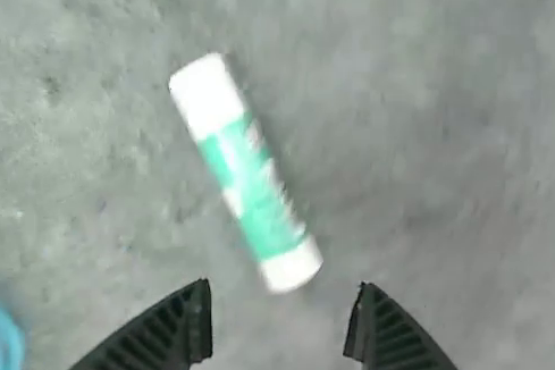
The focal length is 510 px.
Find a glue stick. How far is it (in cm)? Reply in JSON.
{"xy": [245, 171], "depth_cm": 17.7}
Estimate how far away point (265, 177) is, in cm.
17.9
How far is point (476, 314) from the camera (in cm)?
20.8
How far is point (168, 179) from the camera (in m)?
0.187
